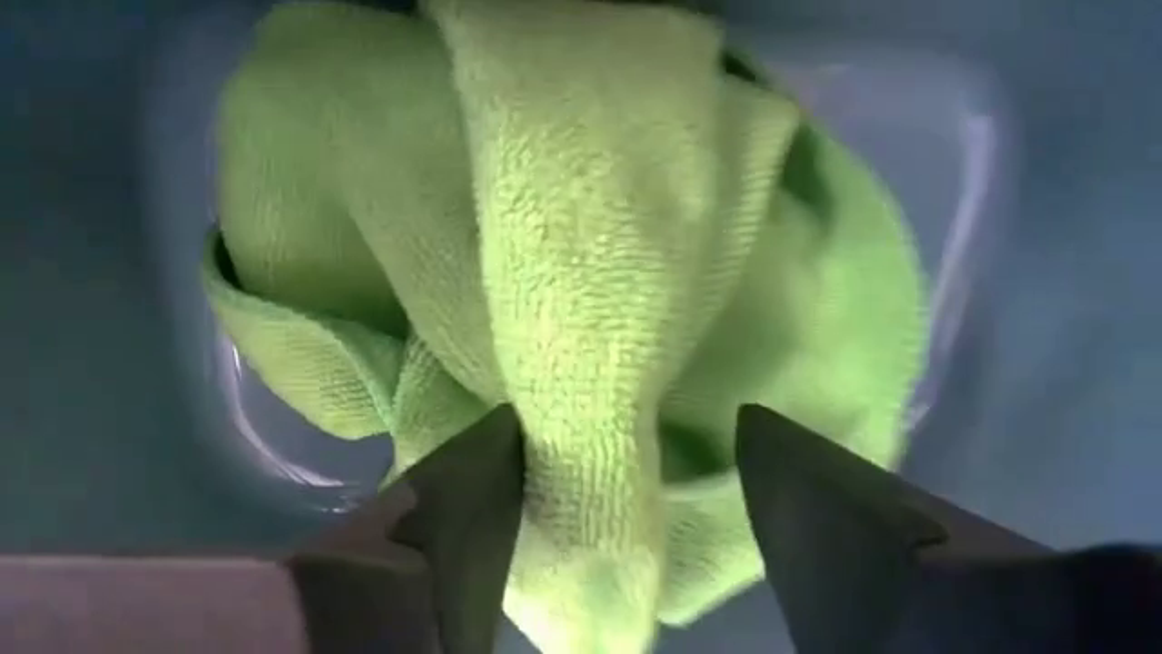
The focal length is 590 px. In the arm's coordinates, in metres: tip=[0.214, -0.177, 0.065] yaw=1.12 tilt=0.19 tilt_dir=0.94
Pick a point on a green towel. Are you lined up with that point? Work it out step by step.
Green towel: at (554, 226)
Where the gripper would land: (639, 434)
Offset right in the picture ≈ -0.015 m
Offset up in the picture ≈ 0.040 m
Picture right, in the arm's axes = (cos(yaw), sin(yaw)) = (cos(1.12), sin(1.12)) = (0.436, 0.900)
Picture up, in the arm's axes = (-sin(yaw), cos(yaw)) = (-0.900, 0.436)
Move = offset right × picture right + offset up × picture up = -0.015 × (0.436, 0.900) + 0.040 × (-0.900, 0.436) = (-0.043, 0.004) m
Target = tip + move = (0.214, -0.177) + (-0.043, 0.004) = (0.171, -0.173) m
Distance to move = √((-0.043)² + 0.004²) = 0.043 m
Lined up (within 0.02 m)? 0.043 ≥ 0.02, so no
